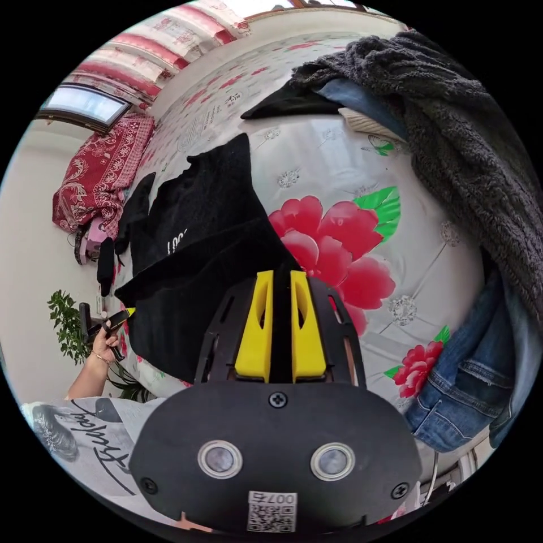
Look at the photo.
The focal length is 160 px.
1. the depth at the point at 313,224? No need to be exact.
0.21 meters.
2. Need depth of the point at 160,230 from the camera. No need to be exact.
0.38 meters.
3. Would you say the point at 258,146 or the point at 288,188 is farther from the camera?
The point at 258,146.
